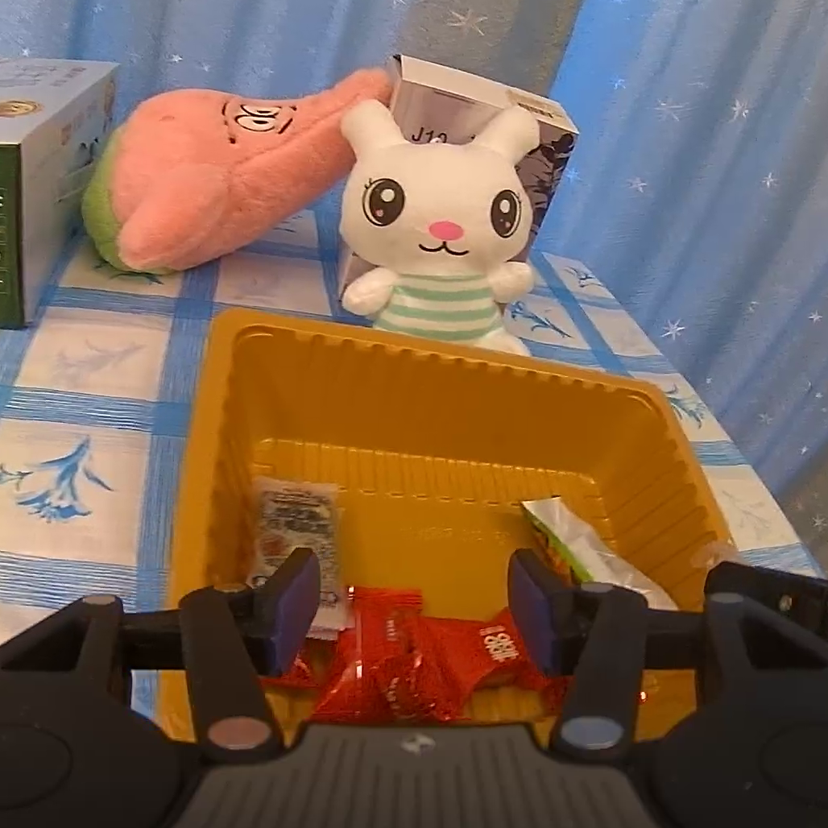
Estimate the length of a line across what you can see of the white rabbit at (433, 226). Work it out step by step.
Physical size: about 11.9 cm
Opposite edges: (341, 224), (529, 229)
Size in pixels = sqrt((529 - 341)^2 + (229 - 224)^2) = 188 px
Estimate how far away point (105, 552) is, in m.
0.247
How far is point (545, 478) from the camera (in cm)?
36.9
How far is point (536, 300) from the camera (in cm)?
56.7
